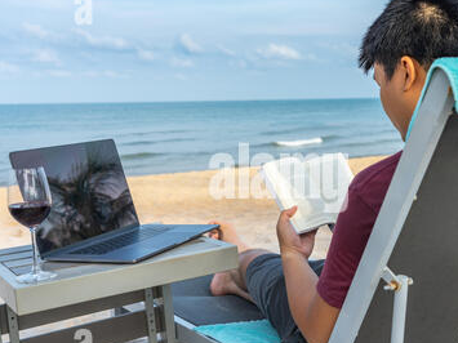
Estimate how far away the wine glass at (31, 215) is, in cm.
138.7
